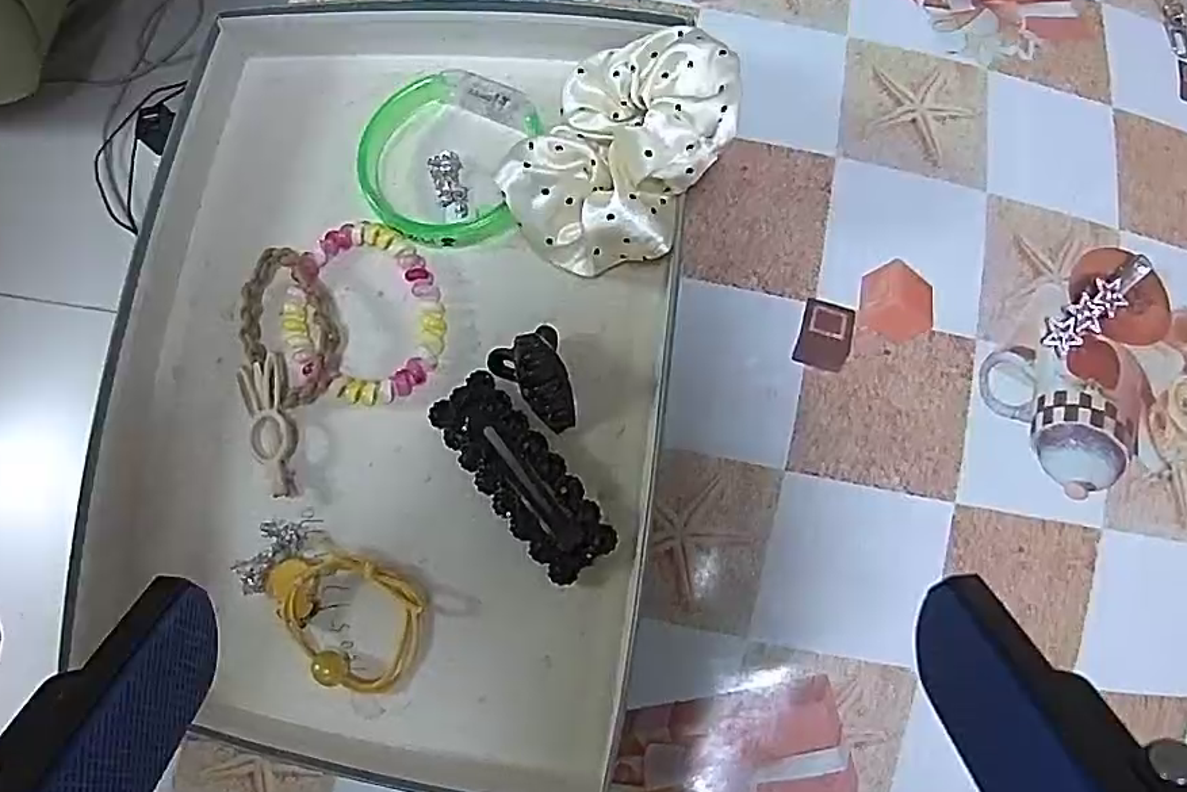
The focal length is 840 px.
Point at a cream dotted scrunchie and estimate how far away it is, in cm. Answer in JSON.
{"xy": [634, 141], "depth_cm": 27.3}
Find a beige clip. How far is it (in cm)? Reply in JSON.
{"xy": [274, 372], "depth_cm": 30.7}
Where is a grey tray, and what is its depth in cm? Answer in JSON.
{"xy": [153, 236], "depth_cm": 30.9}
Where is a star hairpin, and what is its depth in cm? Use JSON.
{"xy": [1102, 298], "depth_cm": 28.5}
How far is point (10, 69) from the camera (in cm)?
87.1
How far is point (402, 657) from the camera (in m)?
0.282
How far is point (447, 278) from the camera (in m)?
0.319
